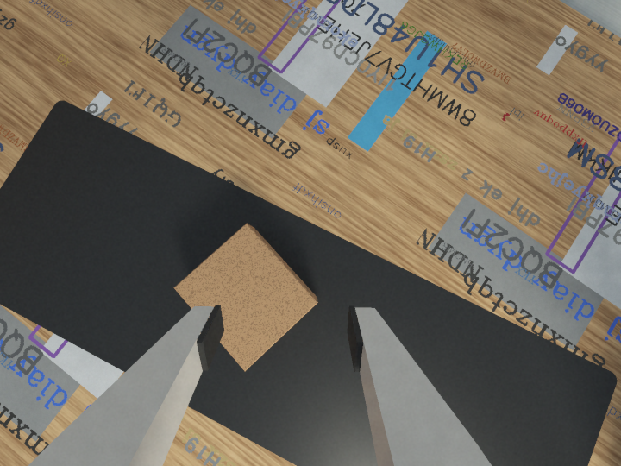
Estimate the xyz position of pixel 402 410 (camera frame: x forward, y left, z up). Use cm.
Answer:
(7.0, -2.4, -4.7)

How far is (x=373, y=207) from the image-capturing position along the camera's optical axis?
269mm

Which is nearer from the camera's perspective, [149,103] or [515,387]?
[515,387]

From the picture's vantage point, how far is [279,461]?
9.56 inches

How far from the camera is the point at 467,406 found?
0.248 metres

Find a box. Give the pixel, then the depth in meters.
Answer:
(248, 294), 0.225 meters

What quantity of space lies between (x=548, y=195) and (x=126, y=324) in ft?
1.454

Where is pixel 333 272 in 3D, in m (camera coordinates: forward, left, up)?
(0.262, -0.023, -0.039)

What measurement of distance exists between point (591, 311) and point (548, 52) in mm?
278

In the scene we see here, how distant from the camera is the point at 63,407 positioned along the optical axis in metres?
0.247

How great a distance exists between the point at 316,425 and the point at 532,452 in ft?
0.663

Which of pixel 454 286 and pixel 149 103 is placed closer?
pixel 454 286

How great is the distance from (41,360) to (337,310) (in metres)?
0.287

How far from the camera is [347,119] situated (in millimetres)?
280

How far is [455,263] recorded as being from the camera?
26.3 cm

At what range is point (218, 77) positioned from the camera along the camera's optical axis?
28.4cm

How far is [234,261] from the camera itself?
228 mm
